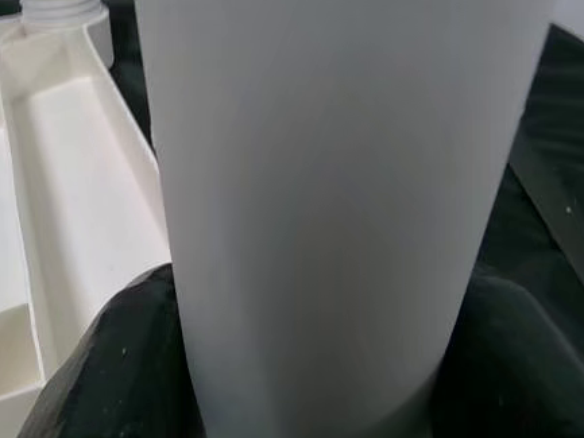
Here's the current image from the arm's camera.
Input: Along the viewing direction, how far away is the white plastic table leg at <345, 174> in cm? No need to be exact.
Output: Depth: 5 cm.
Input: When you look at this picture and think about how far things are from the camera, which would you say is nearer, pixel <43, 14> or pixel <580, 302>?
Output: Pixel <580, 302> is nearer.
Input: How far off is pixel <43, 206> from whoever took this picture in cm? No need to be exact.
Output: The depth is 25 cm.
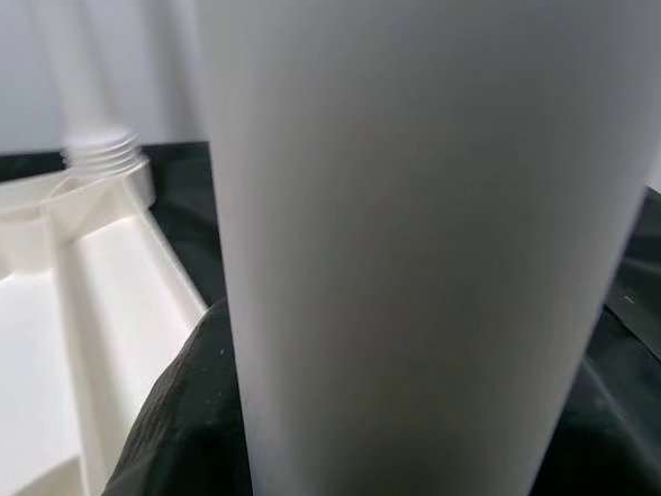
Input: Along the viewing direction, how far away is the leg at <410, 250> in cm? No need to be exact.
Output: Depth: 5 cm.
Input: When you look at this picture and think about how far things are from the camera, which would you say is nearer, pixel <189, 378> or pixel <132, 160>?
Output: Pixel <189, 378> is nearer.
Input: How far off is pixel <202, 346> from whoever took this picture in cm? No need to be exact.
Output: The depth is 6 cm.
